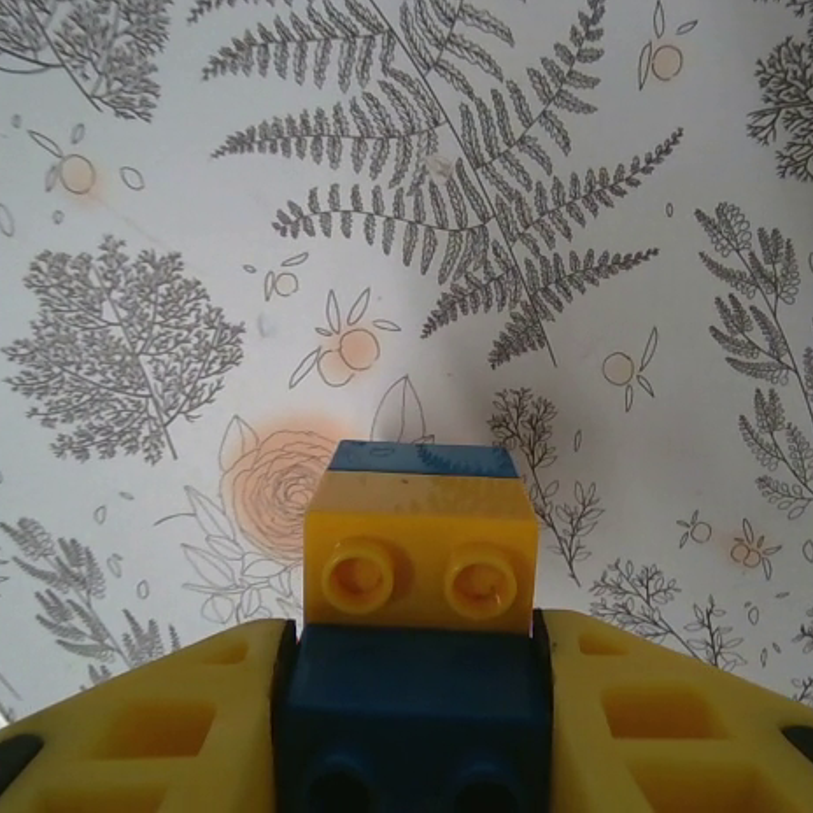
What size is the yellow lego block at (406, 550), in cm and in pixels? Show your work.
Physical span ≈ 3.0 cm
Opposite edges: (306, 545), (537, 557)
Span in the image = √((537 - 306)² + (557 - 545)²) = 231 px
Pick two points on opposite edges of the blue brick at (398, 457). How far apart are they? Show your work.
Physical span ≈ 2.9 cm
Opposite edges: (335, 455), (512, 463)
Span in the image = √((512 - 335)² + (463 - 455)²) = 177 px
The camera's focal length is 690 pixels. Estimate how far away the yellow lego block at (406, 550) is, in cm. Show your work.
Depth = focal length · physical span / span in the image = 690 · 3.0 / 231 = 9.0 cm
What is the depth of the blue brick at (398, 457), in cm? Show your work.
Depth = focal length · physical span / span in the image = 690 · 2.9 / 177 = 11.3 cm
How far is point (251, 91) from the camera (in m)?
0.163
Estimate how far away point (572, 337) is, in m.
0.174
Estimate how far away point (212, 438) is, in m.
0.183
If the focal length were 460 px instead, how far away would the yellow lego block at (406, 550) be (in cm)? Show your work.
Depth = focal length · physical span / span in the image = 460 · 3.0 / 231 = 6.0 cm
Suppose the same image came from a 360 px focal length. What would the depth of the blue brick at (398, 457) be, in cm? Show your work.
Depth = focal length · physical span / span in the image = 360 · 2.9 / 177 = 5.9 cm
